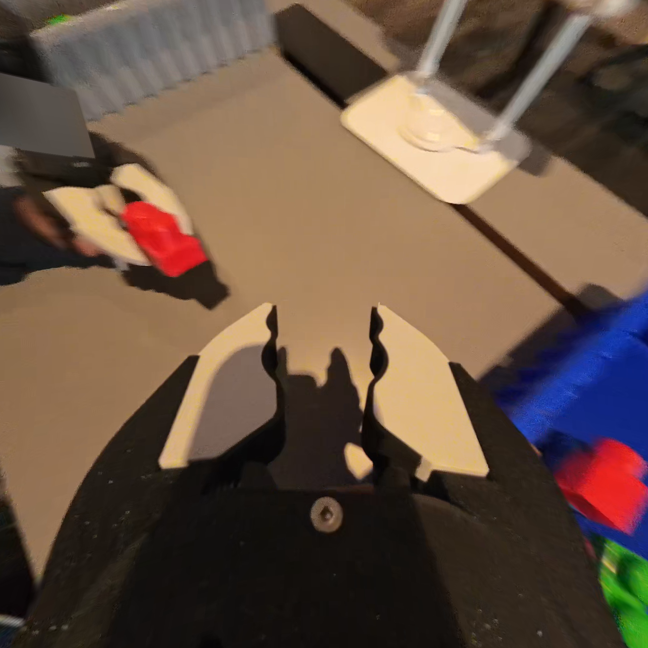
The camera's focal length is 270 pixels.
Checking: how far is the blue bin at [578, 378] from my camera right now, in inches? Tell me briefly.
The range from the camera to the blue bin at [578, 378] is 7.5 inches.
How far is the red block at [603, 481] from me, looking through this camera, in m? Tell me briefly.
From where the picture was taken, the red block at [603, 481] is about 0.199 meters away.
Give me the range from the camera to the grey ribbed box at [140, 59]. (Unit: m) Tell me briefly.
The distance from the camera to the grey ribbed box at [140, 59] is 0.391 meters.
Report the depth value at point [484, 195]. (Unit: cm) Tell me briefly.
Seen from the camera, point [484, 195] lies at a depth of 35.9 centimeters.
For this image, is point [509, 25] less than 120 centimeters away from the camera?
No.
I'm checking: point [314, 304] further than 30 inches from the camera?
No.
